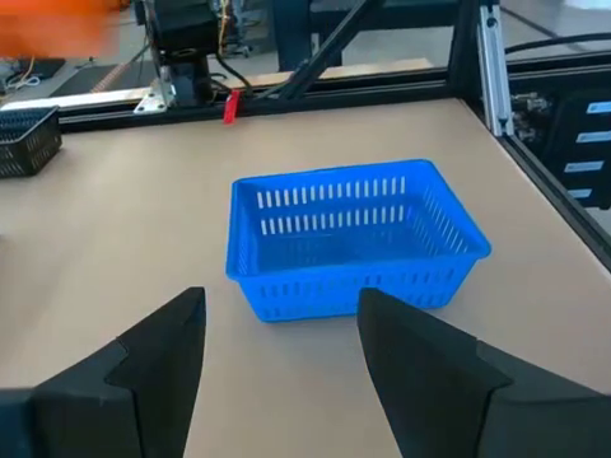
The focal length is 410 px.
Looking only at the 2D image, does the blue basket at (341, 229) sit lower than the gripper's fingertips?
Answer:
Nope.
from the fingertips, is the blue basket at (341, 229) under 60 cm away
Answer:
Yep.
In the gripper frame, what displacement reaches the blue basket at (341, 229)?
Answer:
Right by 7.8 cm, down by 7.2 cm, forward by 26.3 cm.
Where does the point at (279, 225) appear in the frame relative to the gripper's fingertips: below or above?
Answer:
Above.
